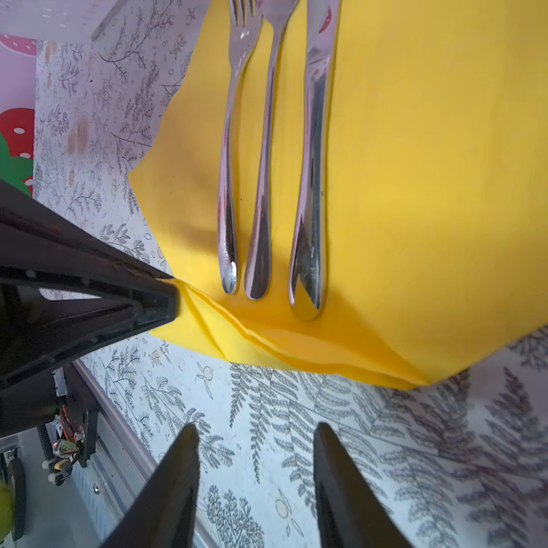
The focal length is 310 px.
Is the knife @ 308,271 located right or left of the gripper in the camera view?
right
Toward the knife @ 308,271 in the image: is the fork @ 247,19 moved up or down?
down
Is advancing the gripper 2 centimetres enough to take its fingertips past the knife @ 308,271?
no
